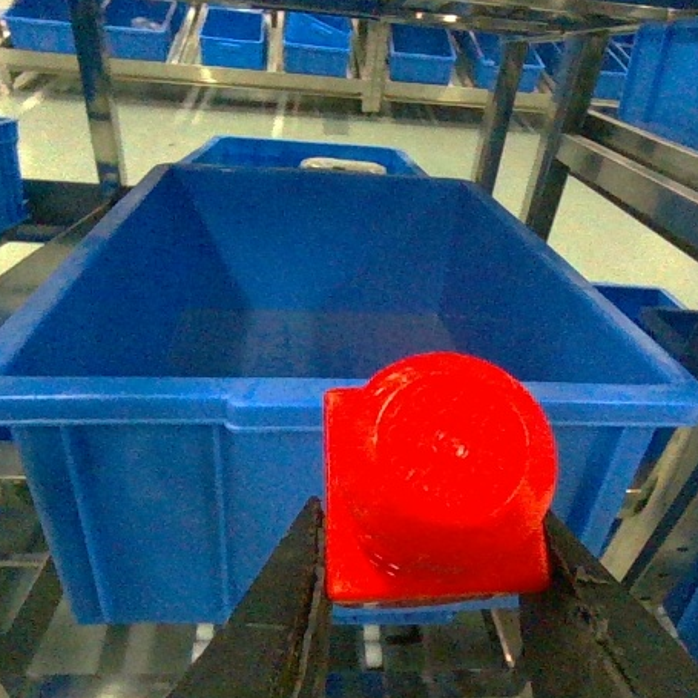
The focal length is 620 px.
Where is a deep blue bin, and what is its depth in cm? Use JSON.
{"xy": [167, 436], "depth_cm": 27.6}
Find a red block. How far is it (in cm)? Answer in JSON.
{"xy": [441, 450], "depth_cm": 7.4}
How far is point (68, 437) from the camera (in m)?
0.267
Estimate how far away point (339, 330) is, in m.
0.720
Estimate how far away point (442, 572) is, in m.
0.076
